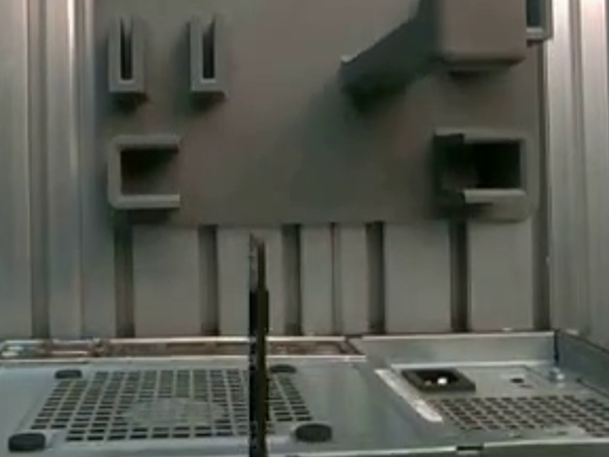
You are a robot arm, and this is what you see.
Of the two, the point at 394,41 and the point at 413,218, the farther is the point at 413,218.
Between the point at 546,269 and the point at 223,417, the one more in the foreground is the point at 223,417.
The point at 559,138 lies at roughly 41.2 cm from the camera.
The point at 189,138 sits 38.3 cm from the camera.
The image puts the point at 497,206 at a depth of 40.6 cm.
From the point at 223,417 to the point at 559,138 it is 23.0 cm.
